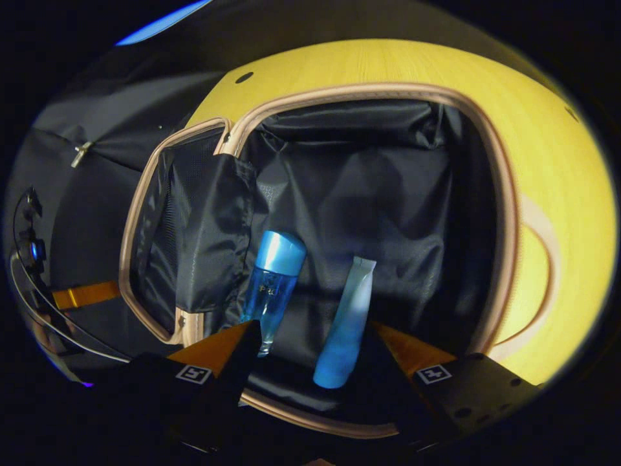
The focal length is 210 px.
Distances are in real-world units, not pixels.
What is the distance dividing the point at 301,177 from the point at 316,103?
0.09m

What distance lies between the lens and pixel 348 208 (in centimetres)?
18.4

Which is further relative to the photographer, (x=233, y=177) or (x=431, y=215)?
(x=233, y=177)

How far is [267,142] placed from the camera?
0.21 meters

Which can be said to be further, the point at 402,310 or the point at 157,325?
the point at 157,325

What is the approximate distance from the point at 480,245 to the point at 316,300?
14.6cm

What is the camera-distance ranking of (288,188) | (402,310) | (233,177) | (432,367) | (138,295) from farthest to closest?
1. (138,295)
2. (288,188)
3. (233,177)
4. (402,310)
5. (432,367)

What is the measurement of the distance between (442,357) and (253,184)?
222 mm

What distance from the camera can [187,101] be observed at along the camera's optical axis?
16.77 inches

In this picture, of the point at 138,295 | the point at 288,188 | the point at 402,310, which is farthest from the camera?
the point at 138,295

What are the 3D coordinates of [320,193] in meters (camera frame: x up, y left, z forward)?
(0.044, -0.010, 0.196)

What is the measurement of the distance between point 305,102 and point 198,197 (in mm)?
143

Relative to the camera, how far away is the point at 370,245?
0.17 meters

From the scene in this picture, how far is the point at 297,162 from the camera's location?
0.21 metres

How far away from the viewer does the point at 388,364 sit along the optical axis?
0.254 ft

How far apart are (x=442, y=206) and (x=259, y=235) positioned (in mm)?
170

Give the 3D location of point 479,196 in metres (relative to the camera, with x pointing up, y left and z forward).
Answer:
(0.029, -0.116, 0.104)

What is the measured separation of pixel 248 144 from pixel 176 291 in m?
0.18

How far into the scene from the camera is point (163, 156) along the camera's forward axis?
10.46 inches

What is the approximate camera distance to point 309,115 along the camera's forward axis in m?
0.17

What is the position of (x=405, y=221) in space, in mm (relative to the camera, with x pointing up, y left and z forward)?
(12, -79, 159)

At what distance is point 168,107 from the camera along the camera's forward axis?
39.6 cm
